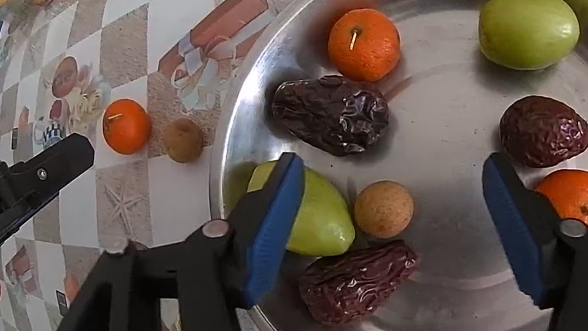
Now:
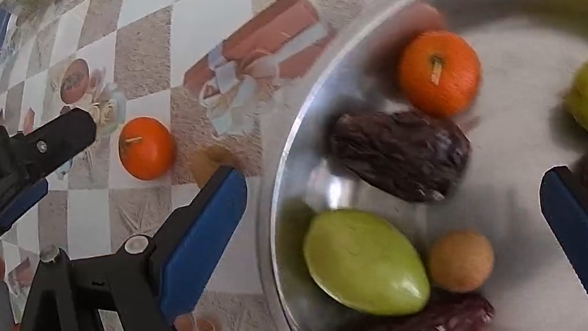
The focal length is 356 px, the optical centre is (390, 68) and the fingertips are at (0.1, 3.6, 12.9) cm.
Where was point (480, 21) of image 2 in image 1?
out of view
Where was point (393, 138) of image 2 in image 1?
[318, 98]
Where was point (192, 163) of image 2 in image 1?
[164, 137]
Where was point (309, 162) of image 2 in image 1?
[254, 126]
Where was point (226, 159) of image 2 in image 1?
[192, 130]
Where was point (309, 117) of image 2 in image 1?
[253, 87]
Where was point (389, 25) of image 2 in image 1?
[320, 5]
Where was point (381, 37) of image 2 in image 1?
[314, 16]
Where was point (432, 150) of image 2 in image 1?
[350, 106]
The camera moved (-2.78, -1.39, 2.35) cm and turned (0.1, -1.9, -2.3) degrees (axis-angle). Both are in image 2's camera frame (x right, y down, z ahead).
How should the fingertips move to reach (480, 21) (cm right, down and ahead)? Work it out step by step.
In image 1: out of view, so can't triangulate
Depth ≈ 15.9 cm
Right of the camera = (x - centre x) * depth / focal length = (480 - 390) * 15.9 / 356 = 4.0 cm
Down from the camera = (y - centre y) * depth / focal length = (21 - 68) * 15.9 / 356 = -2.1 cm
From the fingertips = (right, down, depth) - fingertips = (4.0, -2.1, 15.9) - (0.1, 3.6, 12.9) = (3.9, -5.7, 3.0) cm
Between the fingers? no
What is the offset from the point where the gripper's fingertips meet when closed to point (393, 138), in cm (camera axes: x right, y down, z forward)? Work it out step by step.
In image 1: (318, 98)
Lens distortion: small
Corrected for the turn = (318, 98) rotated by (-0.1, 1.9, 2.3) degrees = (329, 96)
Disparity in x = 329 - 393 = -64 px
Pixels from centre = 329 - 390 = -61 px
Depth = (focal length * move right - pixels from centre * move ahead) / disparity = (356 * (-2.78) - (-61) * 2.35) / (-64) = (-989.68 - (-143.35)) / (-64) = -846.33 / (-64) = 13.2 cm
Right of the camera = (x - centre x) * depth / focal length = (393 - 390) * 13.2 / 356 = 0.1 cm
Down from the camera = (y - centre y) * depth / focal length = (138 - 68) * 13.2 / 356 = 2.6 cm
From the fingertips = (right, down, depth) - fingertips = (0.1, 2.6, 13.2) - (0.1, 3.6, 12.9) = (0.0, -1.0, 0.3) cm
Between the fingers? maybe
